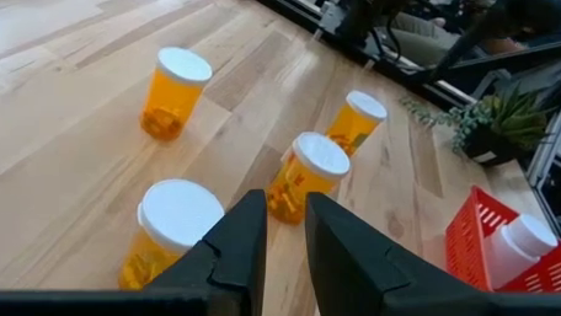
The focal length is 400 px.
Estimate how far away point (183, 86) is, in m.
0.312
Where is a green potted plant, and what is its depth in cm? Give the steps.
Position in the image: (498, 126)
Edges: (475, 103), (480, 163)
Span in pixels = √((480 − 475)² + (163 − 103)²) = 60 px
Actual span ≈ 9.1 cm
Distance = focal length × actual span / span in pixels = 400 × 9.1 / 60 = 60.7 cm
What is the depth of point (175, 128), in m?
0.345
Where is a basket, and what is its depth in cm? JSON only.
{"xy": [555, 276], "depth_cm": 36.5}
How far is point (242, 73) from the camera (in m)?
0.500
